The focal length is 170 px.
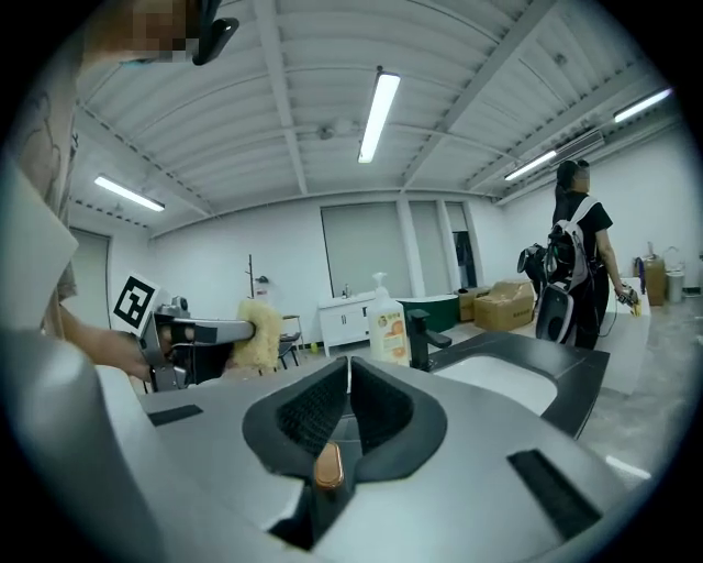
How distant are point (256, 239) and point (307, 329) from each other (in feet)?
6.27

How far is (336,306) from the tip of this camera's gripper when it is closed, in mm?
2369

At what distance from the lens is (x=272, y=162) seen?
2031 millimetres

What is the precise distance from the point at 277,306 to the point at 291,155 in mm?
2360

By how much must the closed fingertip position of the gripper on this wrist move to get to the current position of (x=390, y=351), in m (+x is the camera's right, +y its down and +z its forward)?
(0.114, 0.146, 0.319)

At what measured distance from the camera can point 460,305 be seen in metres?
2.61

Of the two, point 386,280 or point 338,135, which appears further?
point 386,280

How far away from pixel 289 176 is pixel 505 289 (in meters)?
3.93

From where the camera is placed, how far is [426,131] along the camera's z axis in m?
1.58

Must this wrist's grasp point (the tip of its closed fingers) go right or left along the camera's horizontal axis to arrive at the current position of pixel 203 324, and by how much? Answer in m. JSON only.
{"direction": "left", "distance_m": 0.165}

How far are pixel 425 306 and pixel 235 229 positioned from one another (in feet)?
12.17

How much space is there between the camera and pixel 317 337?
2.79 metres

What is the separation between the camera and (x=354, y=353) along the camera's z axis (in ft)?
7.67

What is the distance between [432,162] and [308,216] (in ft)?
8.27

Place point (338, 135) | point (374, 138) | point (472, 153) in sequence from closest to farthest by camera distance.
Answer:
1. point (374, 138)
2. point (338, 135)
3. point (472, 153)

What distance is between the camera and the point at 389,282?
324.5cm

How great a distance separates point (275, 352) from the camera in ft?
0.68

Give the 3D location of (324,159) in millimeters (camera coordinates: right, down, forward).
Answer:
(-408, -1824, 2228)

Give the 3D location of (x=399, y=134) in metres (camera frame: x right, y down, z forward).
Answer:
(0.678, -2.023, 1.858)

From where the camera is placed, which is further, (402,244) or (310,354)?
(402,244)

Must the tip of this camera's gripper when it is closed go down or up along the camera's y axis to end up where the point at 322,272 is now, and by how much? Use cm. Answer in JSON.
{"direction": "up", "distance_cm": 16.5}

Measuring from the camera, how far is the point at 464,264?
3606 mm

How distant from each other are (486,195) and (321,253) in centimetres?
437.8

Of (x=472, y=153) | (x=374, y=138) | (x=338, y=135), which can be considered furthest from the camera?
(x=472, y=153)

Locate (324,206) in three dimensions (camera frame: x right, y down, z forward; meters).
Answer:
(-0.521, -1.421, 3.094)

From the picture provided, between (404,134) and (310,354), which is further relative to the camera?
(310,354)

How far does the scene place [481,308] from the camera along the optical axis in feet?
7.28
